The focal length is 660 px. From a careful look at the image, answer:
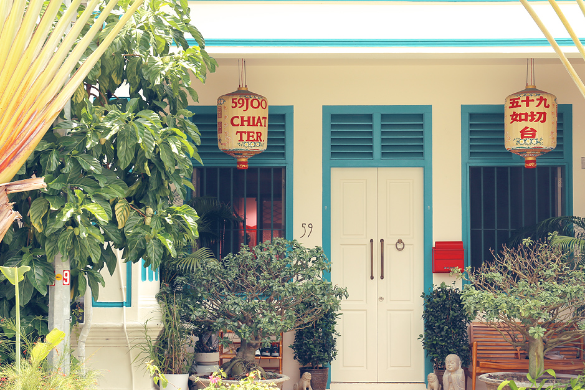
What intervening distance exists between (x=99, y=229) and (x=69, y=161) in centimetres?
48

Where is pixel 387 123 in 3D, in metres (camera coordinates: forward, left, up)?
(7.48, -1.08, 0.82)

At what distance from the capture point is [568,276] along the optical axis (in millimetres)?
5991

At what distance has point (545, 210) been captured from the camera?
7517 mm

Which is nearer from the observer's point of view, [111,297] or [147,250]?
[147,250]

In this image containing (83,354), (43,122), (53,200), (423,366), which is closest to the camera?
(43,122)

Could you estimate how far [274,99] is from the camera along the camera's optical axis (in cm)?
750

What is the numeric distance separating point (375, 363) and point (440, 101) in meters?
3.06

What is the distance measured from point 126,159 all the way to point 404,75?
4271mm

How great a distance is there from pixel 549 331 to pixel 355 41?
3.15 meters

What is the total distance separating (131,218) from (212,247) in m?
3.16

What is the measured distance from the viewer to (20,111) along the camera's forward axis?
3.14m

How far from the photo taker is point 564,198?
24.5 ft

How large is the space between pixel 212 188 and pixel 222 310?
1.92 meters

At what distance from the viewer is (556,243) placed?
6.21m

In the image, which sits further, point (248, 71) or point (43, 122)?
point (248, 71)

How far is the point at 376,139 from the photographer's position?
745 centimetres

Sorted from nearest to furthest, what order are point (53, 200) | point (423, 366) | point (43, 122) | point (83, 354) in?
point (43, 122), point (53, 200), point (83, 354), point (423, 366)

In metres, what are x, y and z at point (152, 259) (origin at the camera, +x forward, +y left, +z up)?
(4.18, 0.90, -0.41)

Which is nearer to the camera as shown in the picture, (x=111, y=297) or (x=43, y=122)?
(x=43, y=122)

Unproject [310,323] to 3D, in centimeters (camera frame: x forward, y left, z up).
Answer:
(646, -18, -126)

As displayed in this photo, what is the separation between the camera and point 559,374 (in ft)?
21.3

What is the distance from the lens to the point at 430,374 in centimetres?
691
